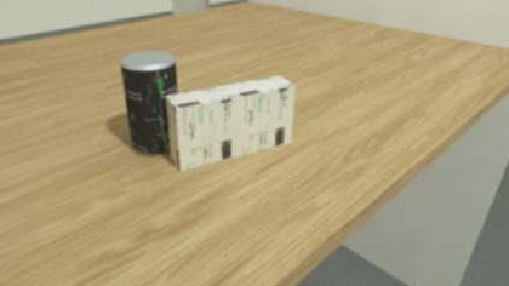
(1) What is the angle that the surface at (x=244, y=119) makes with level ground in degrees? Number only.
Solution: 90
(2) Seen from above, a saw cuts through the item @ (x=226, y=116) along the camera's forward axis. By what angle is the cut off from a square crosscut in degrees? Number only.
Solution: 29
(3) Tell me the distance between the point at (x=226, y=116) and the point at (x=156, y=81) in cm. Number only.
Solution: 9.1
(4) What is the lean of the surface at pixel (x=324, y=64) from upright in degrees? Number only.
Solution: 90
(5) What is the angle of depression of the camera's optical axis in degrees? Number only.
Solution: 30
